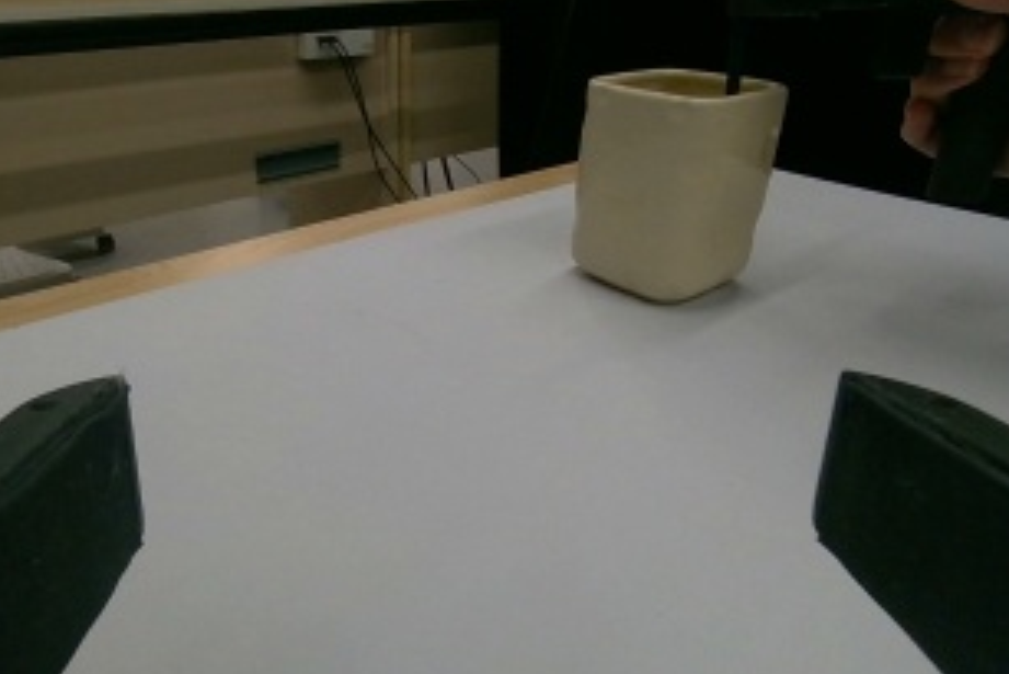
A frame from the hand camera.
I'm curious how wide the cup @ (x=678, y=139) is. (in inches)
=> 3.9 inches, roughly.
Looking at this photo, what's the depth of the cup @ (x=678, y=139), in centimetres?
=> Maybe 33.9 centimetres.
